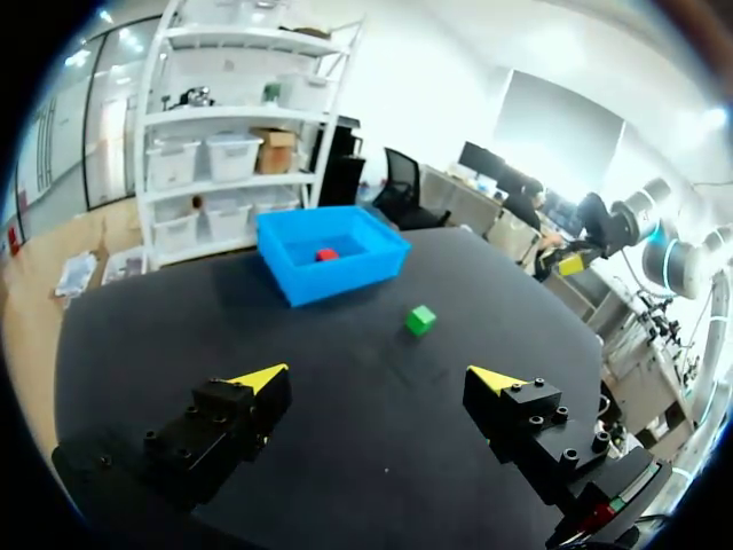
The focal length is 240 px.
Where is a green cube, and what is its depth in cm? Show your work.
Pixel: (420, 320)
Edge pixels: (410, 330), (430, 310)
Size in the image = sqrt((430 - 410)^2 + (330 - 310)^2) = 28 px
Physical size: about 4.4 cm
Distance from the camera = focal length * physical size / size in the image = 240 * 4.4 / 28 = 37.7 cm
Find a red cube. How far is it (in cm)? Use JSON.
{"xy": [324, 252], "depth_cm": 40.3}
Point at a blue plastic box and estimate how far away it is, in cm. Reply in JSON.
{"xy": [355, 228], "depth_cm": 51.9}
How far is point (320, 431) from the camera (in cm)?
20.6
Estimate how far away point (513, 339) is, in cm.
42.1
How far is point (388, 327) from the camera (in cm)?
35.7
